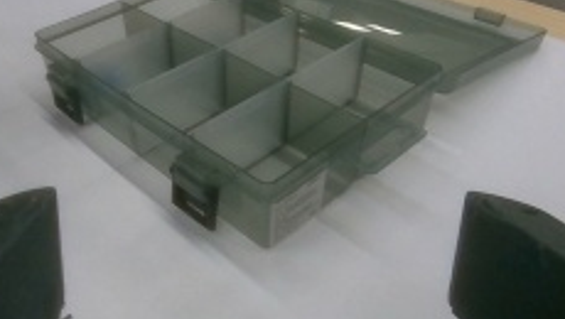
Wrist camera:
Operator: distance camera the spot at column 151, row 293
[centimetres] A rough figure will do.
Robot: 22 cm
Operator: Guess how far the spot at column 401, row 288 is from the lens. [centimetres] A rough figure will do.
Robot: 23 cm
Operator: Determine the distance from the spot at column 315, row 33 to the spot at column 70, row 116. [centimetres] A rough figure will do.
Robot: 16 cm
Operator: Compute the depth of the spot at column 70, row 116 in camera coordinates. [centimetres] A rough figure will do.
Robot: 30 cm
